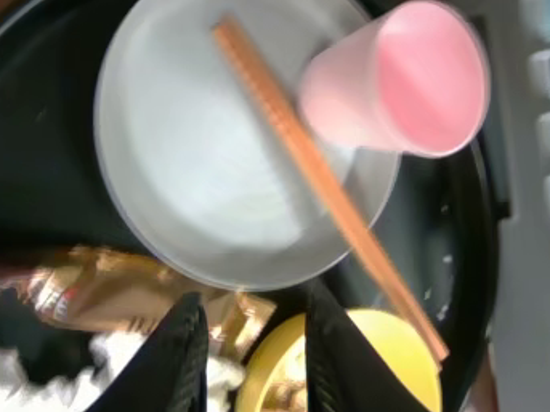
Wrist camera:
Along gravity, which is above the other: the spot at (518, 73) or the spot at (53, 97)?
The spot at (518, 73) is higher.
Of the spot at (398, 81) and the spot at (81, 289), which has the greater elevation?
It's the spot at (398, 81).
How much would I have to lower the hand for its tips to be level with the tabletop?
The drop is 194 millimetres.
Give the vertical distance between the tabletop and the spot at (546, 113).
It's 64 millimetres up.
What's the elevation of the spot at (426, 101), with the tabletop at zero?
Its height is 69 millimetres.
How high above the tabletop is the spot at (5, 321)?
It's 0 millimetres up.
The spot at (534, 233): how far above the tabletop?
Its height is 44 millimetres.
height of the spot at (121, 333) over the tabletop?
Its height is 24 millimetres.
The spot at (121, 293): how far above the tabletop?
It's 19 millimetres up.
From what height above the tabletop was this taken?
It's 282 millimetres up.
